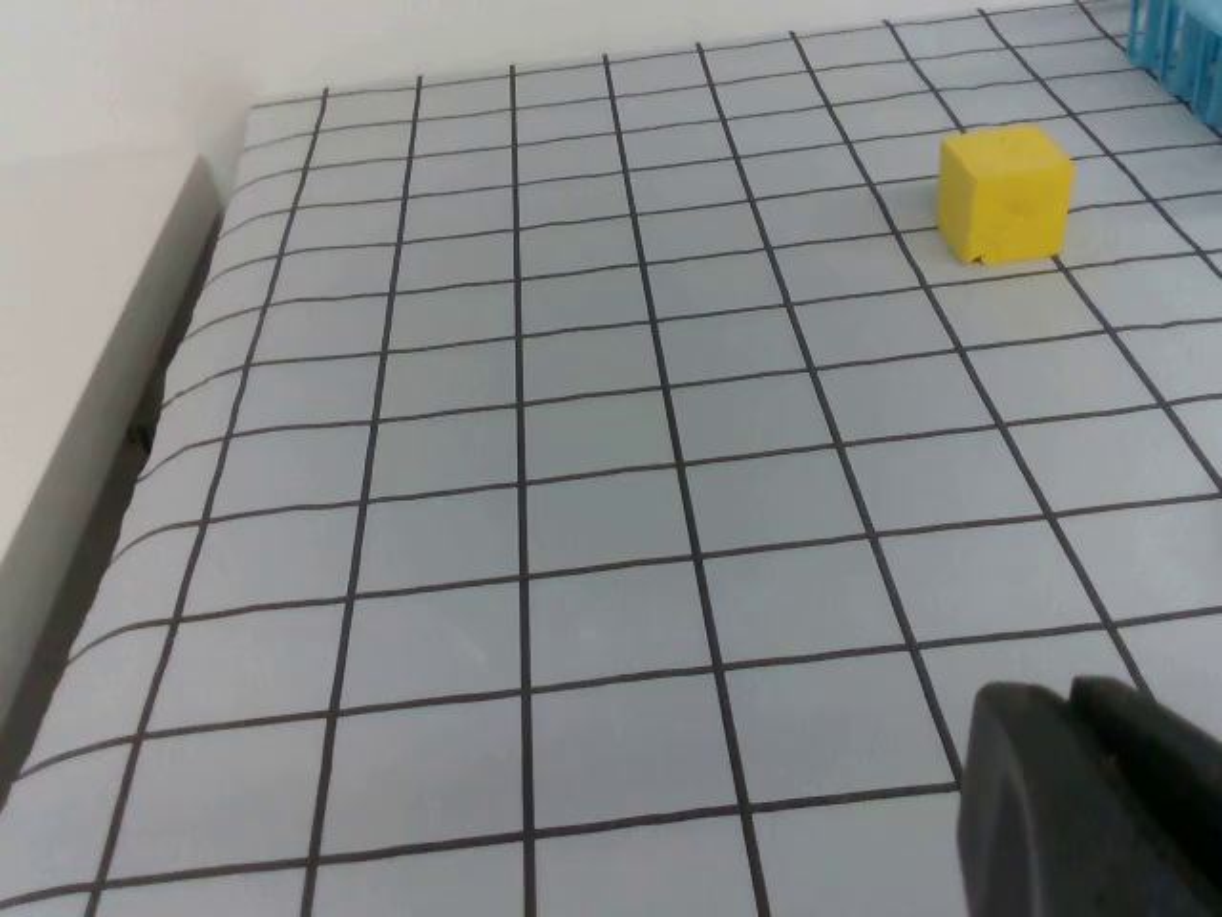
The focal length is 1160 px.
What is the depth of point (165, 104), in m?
0.652
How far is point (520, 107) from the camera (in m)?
0.606
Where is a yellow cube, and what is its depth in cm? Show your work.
Pixel: (1007, 191)
Edge pixels: (1005, 127), (1005, 262)
Span in pixels = 262 − 127 = 135 px
Real span ≈ 5.1 cm
Depth = focal length × real span / span in pixels = 1160 × 5.1 / 135 = 43.8 cm
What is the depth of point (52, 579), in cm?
43.1
